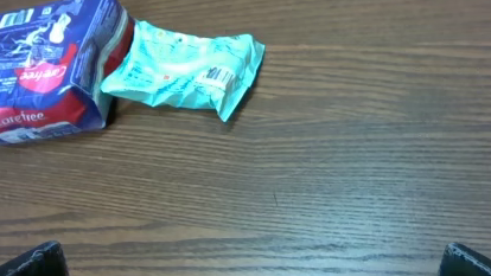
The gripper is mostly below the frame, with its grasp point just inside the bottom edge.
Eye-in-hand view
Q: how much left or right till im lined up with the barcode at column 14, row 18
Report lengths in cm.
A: left: 22 cm
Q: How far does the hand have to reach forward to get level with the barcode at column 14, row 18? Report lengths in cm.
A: approximately 28 cm
